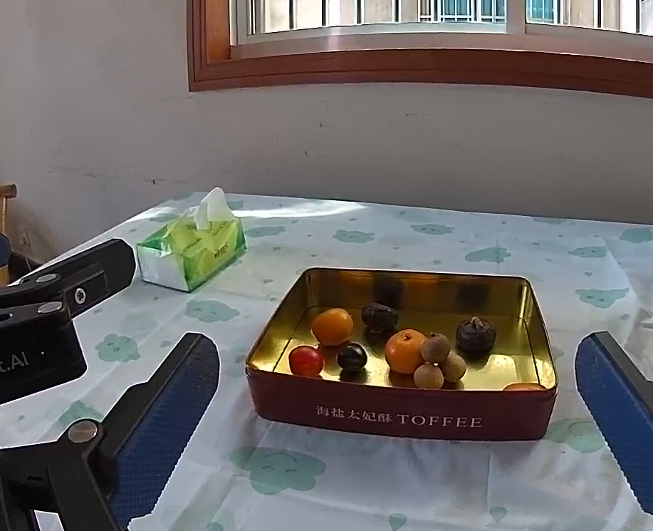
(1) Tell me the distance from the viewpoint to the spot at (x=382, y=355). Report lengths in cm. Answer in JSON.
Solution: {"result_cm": 40.5}
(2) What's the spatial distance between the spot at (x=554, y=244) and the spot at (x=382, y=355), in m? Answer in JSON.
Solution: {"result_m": 0.350}
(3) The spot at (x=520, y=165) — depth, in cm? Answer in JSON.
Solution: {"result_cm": 74.9}
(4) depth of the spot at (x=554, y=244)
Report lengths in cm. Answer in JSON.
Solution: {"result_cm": 58.1}
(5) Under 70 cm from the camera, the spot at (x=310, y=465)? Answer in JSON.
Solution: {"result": true}
